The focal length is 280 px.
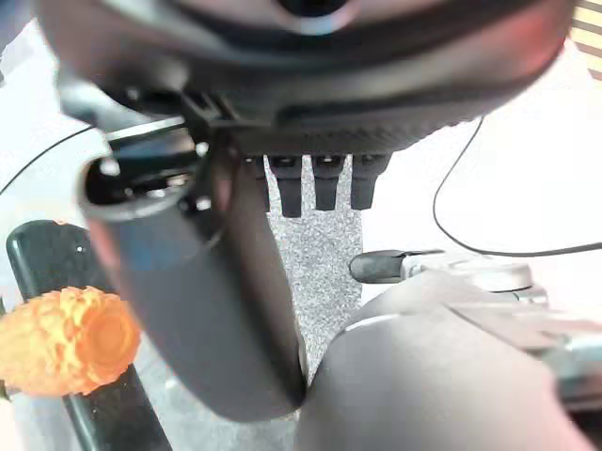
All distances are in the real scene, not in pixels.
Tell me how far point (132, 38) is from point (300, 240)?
0.842 m

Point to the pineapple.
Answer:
[66, 338]

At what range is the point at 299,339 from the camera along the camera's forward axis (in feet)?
0.292

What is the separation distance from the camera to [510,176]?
60.5 centimetres

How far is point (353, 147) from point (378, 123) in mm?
15

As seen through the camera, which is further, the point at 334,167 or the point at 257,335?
the point at 334,167

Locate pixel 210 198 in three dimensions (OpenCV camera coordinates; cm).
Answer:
(-1.6, -0.6, 5.0)

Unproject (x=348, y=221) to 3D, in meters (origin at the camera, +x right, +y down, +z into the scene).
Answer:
(0.149, -0.039, 0.867)

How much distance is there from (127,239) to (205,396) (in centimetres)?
5.5

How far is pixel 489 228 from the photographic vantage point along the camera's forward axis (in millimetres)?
600

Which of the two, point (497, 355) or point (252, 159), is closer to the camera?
point (497, 355)

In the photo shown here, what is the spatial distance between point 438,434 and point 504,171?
71.3 centimetres

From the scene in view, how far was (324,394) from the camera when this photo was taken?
80mm

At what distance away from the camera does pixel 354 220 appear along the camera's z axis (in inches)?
33.97

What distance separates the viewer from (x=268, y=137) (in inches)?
2.50

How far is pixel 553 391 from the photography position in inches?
1.97

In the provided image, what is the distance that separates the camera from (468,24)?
0.040 meters
